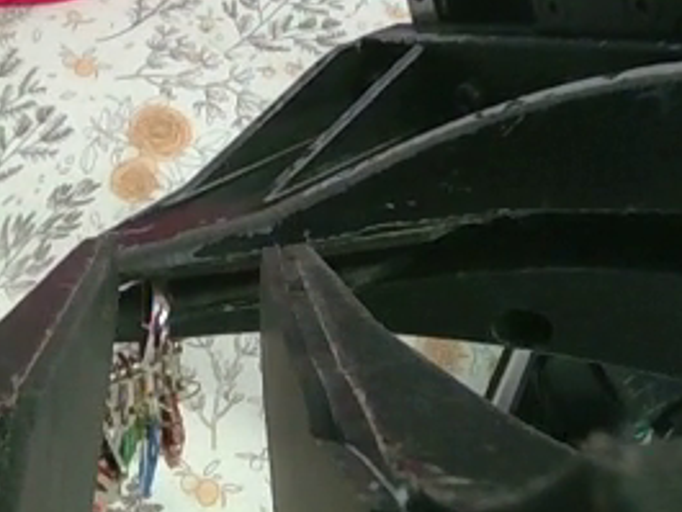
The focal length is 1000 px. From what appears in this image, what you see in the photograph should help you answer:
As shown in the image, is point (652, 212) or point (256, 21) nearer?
point (652, 212)

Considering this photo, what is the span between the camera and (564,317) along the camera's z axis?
16.5 centimetres

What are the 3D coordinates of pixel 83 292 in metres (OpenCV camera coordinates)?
(-0.030, 0.004, 0.114)

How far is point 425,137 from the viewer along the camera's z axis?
6.36 inches

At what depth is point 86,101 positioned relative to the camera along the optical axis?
0.601 m

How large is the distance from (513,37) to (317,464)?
0.362 ft

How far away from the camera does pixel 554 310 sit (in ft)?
0.543

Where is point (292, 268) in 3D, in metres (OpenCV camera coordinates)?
(-0.006, 0.002, 0.130)

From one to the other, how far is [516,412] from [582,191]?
445mm

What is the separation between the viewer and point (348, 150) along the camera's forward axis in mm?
188

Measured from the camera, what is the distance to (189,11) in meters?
0.658

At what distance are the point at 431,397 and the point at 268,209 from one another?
0.291ft

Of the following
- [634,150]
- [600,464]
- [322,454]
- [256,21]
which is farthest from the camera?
[256,21]

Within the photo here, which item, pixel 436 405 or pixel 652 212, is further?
pixel 652 212

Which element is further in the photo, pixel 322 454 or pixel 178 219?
pixel 178 219

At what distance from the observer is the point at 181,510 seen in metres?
0.510

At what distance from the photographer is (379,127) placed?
19.0 cm

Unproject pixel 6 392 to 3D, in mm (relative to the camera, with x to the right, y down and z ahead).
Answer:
(-29, 12, 86)

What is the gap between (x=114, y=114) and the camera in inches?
23.78

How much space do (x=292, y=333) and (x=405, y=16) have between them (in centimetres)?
63.3

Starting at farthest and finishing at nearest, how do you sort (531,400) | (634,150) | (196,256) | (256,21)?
(256,21) → (531,400) → (196,256) → (634,150)

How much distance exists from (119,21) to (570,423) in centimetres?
36.6
